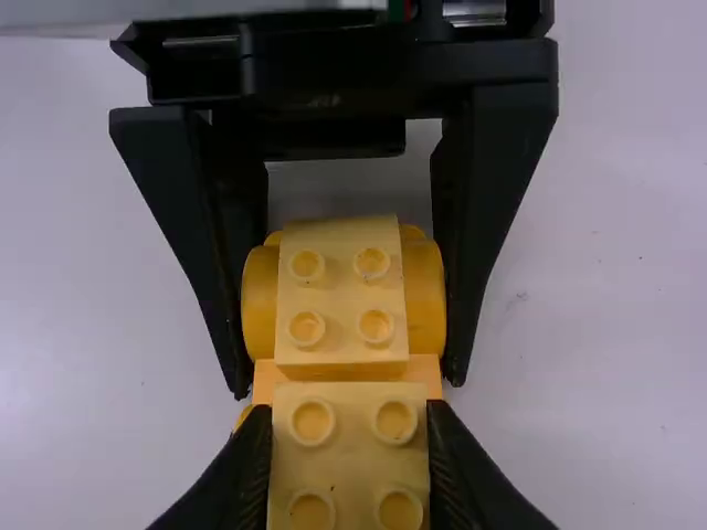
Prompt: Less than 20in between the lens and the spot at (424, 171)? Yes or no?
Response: yes

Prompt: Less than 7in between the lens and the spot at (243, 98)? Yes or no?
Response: yes

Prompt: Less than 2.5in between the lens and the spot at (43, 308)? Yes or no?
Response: no

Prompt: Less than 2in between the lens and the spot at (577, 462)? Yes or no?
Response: no

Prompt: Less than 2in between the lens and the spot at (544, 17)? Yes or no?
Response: no

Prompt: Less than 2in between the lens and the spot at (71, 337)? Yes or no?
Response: no

